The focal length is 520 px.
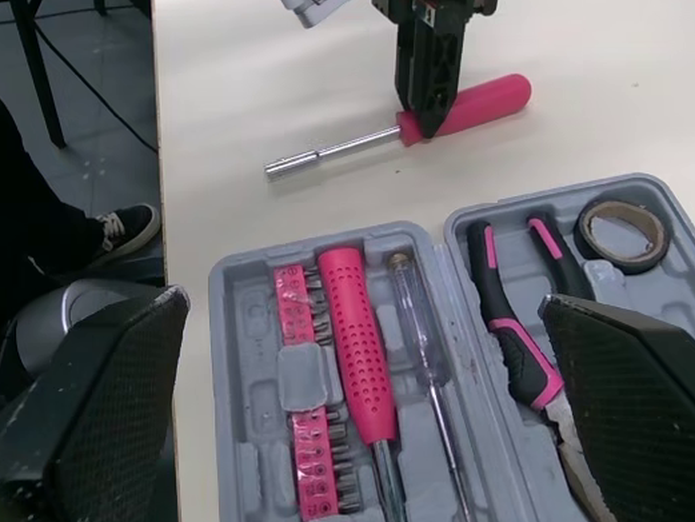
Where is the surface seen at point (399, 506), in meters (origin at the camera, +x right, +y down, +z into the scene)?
(0.021, 0.100, 0.211)

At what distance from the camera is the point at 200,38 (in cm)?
40.6

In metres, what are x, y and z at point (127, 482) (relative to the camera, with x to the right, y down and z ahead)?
(-0.030, 0.030, 0.069)

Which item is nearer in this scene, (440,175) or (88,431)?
(88,431)

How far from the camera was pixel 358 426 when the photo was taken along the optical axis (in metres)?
0.230

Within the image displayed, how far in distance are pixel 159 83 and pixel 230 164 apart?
0.351 feet

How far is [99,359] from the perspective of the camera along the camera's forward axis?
65mm

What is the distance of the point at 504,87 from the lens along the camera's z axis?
316 millimetres

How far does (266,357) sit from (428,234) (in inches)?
4.07

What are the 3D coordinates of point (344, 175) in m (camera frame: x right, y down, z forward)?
(-0.002, -0.052, 0.322)

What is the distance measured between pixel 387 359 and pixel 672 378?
0.188 m

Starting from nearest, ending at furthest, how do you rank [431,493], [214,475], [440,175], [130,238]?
[431,493] < [214,475] < [440,175] < [130,238]

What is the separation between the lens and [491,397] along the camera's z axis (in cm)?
22.7

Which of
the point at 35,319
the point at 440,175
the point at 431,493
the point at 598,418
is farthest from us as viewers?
the point at 35,319

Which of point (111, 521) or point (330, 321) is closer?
point (111, 521)

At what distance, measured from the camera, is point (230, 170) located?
0.334 m

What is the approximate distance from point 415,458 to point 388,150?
18.7 centimetres

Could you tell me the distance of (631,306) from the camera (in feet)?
0.801

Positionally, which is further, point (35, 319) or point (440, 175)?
point (35, 319)

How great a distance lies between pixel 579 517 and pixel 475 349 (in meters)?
0.077

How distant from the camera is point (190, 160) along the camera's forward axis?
34.2 cm

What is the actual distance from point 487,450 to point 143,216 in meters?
1.115

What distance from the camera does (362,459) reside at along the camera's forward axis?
9.00 inches
